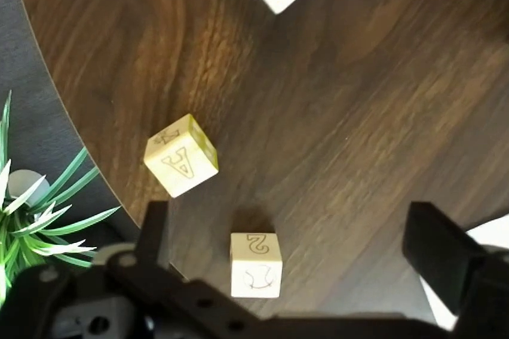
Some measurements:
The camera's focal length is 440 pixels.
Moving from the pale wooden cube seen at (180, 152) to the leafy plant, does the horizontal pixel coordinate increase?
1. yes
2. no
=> 2.
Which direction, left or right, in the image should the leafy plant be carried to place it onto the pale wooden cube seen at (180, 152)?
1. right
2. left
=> 1.
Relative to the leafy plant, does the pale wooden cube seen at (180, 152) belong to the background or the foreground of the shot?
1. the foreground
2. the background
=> 1.
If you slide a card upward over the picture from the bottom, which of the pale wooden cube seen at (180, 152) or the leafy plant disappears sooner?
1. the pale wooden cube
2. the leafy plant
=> 2.
